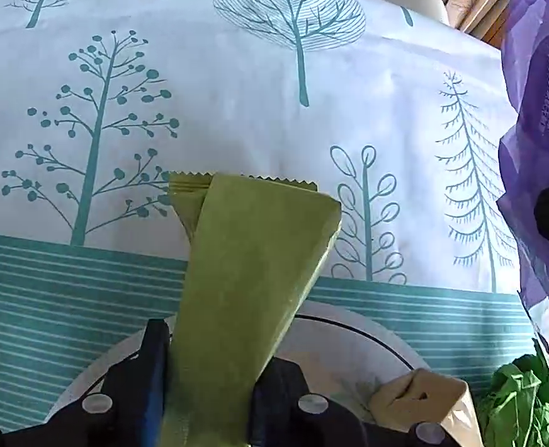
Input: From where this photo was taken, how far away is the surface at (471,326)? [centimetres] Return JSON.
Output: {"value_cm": 17.3}
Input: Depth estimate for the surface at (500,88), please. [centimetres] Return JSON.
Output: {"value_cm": 24.3}
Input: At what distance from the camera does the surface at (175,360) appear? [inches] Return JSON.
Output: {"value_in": 3.9}
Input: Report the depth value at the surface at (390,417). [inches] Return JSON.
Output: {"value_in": 4.8}
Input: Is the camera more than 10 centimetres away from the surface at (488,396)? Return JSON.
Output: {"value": true}
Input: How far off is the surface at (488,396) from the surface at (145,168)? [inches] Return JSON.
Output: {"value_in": 7.8}
